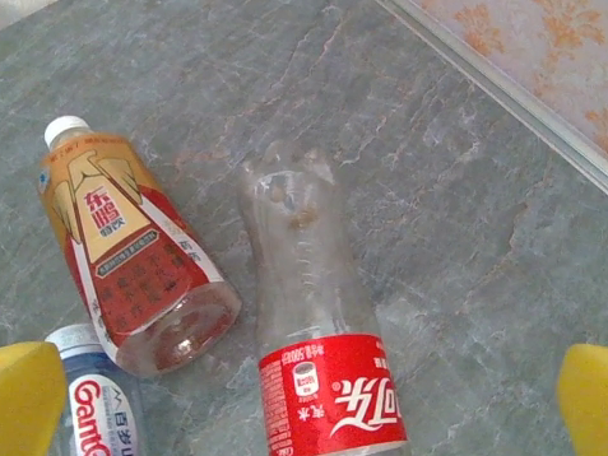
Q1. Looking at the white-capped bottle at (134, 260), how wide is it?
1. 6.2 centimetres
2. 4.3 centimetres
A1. 1. 6.2 centimetres

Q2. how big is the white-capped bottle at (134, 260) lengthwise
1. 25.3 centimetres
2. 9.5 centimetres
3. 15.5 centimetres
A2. 3. 15.5 centimetres

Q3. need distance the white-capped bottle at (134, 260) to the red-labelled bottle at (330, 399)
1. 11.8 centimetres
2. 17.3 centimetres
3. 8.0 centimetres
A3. 1. 11.8 centimetres

